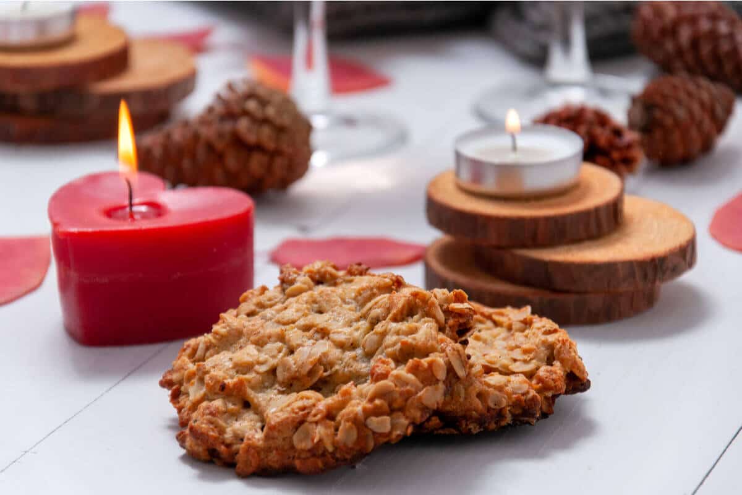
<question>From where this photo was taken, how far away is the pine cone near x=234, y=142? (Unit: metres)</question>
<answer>0.585 metres</answer>
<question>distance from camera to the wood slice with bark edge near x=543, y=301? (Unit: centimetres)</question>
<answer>50.0 centimetres</answer>
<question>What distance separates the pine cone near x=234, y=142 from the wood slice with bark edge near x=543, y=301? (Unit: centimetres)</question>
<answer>13.9 centimetres</answer>
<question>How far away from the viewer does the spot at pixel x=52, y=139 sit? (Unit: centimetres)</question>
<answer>67.0 centimetres</answer>
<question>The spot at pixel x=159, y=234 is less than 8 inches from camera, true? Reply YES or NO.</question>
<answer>NO</answer>
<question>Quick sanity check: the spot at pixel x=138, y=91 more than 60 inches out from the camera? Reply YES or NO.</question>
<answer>NO</answer>
